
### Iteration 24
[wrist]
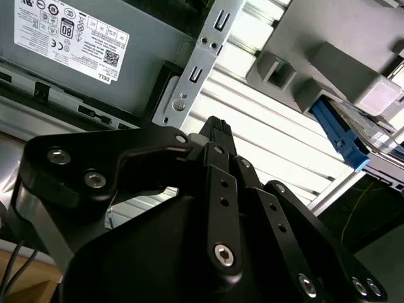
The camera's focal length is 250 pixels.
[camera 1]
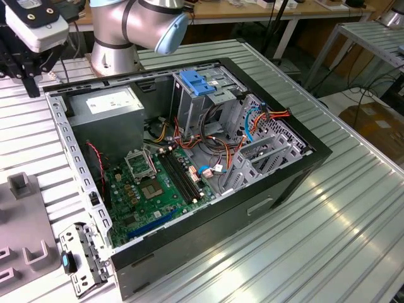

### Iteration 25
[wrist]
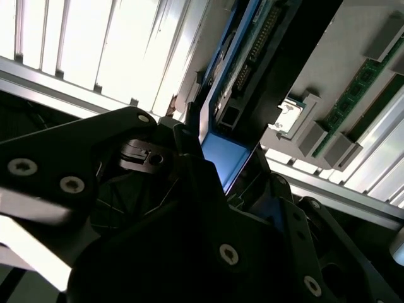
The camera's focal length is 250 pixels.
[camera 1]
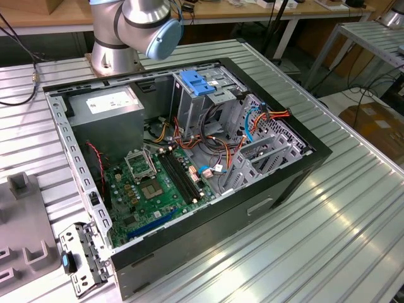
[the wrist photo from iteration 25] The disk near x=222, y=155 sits 117 mm from the camera.
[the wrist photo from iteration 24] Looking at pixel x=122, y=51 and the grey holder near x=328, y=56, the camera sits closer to pixel x=122, y=51.
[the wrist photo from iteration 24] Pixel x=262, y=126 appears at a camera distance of 386 mm.
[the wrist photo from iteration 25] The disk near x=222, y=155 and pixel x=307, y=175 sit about 237 mm from each other.
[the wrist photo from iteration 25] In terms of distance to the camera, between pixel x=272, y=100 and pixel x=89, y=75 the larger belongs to pixel x=89, y=75.
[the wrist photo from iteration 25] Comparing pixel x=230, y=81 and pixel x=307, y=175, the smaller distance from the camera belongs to pixel x=230, y=81.
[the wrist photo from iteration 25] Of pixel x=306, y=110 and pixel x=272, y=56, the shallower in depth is pixel x=272, y=56.
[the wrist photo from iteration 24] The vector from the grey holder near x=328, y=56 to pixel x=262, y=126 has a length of 133 mm.
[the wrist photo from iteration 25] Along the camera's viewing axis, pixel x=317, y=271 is 73 mm out.
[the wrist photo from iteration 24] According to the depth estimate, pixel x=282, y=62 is 313 mm from the camera.
